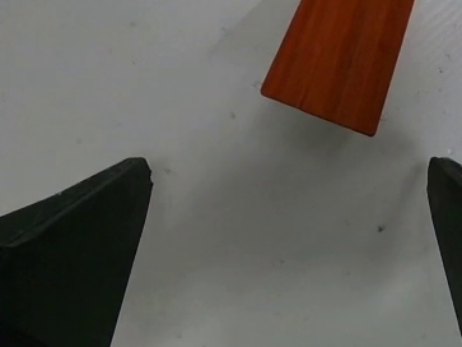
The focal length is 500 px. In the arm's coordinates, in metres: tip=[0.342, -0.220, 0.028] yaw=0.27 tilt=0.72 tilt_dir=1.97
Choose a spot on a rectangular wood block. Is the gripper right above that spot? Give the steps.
Rectangular wood block: pixel (335, 60)
Spot straight below the gripper: (291, 157)
Error right in the image ~ 0.016 m
Error up in the image ~ 0.034 m
Image right, in the arm's axes = (cos(yaw), sin(yaw)) = (cos(0.27), sin(0.27)) = (0.964, 0.267)
Image up, in the arm's axes = (-sin(yaw), cos(yaw)) = (-0.267, 0.964)
Move = error right * image right + error up * image up = 0.016 * (0.964, 0.267) + 0.034 * (-0.267, 0.964) = (0.006, 0.037) m
Goal = tip + move = (0.342, -0.220) + (0.006, 0.037) = (0.348, -0.183) m
Length of the move = sqrt(0.006**2 + 0.037**2) = 0.037 m
Lined up (within 0.02 m)? 0.037 >= 0.02, so no
